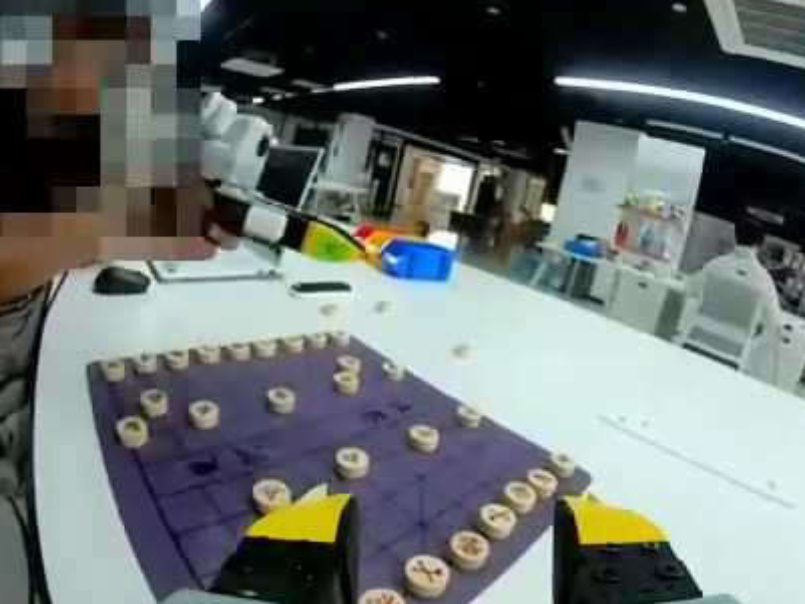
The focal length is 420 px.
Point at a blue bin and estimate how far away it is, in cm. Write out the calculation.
Pixel: (408, 259)
Endpoints: (379, 256), (451, 264)
Apparent span = √((451 − 379)² + (264 − 256)²) = 72 px
True span ≈ 18.2 cm
Depth = focal length × true span / apparent span = 420 × 18.2 / 72 = 106.2 cm
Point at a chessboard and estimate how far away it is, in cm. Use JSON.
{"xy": [185, 486], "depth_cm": 23.7}
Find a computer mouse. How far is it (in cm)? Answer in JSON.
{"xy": [113, 279], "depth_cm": 49.6}
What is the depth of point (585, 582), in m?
0.064
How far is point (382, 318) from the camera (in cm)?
69.9
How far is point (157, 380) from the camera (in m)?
0.342
